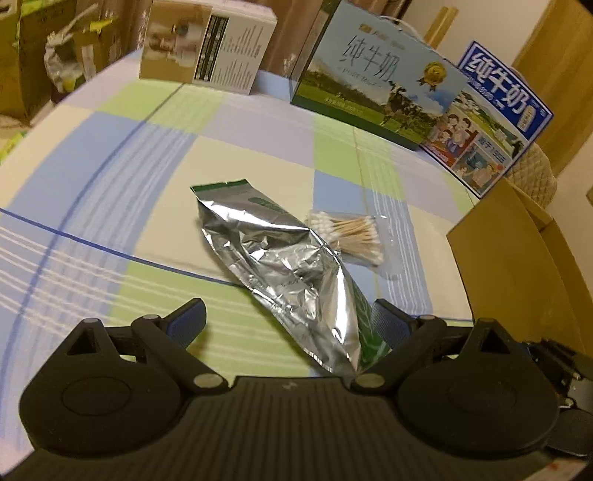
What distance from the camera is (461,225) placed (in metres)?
0.33

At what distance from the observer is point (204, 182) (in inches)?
9.82

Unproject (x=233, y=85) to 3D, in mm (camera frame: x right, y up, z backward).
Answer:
(-85, 223, -364)

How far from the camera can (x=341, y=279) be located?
0.18 metres

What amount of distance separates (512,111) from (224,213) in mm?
562

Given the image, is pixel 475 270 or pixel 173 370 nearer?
pixel 173 370

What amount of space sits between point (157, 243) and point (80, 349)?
0.14m

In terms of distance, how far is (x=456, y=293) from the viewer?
291 mm

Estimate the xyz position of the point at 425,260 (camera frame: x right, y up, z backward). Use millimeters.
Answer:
(162, -31, -305)

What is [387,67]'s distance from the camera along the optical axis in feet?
1.17

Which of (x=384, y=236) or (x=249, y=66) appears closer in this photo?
(x=384, y=236)

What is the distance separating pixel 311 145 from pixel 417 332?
315 mm

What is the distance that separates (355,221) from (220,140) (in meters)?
0.17

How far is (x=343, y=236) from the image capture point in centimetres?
24.9

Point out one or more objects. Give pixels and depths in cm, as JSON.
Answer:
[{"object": "foil pouch", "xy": [293, 274], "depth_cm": 18.7}]

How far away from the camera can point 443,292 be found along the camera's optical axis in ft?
0.93

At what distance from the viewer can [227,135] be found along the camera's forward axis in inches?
11.98

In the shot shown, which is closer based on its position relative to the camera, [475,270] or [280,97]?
[475,270]
